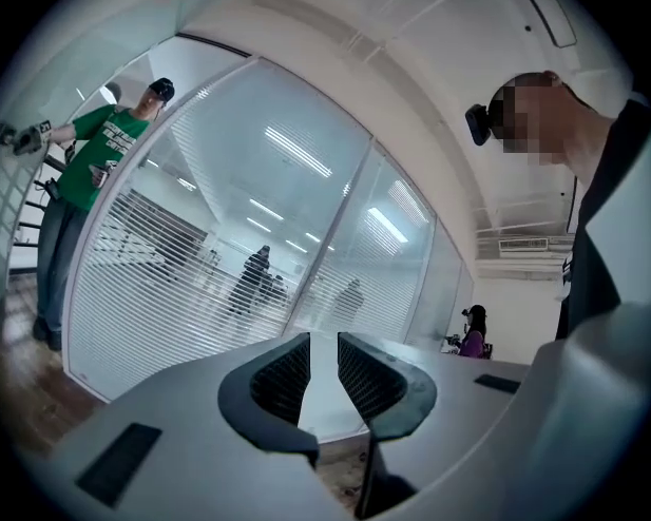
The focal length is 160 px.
> Which one is farther, camera-wise: the point at (382,277) or the point at (260,251)?
The point at (382,277)
> What distance is the point at (309,134) from the camera at, in centimeters?
80.1 cm
> From where this photo was taken, how far away is the point at (223,132), in centimeters?
57.4 cm
> From this vantage point, how far off is the point at (244,157), in centimeters?
64.2 cm
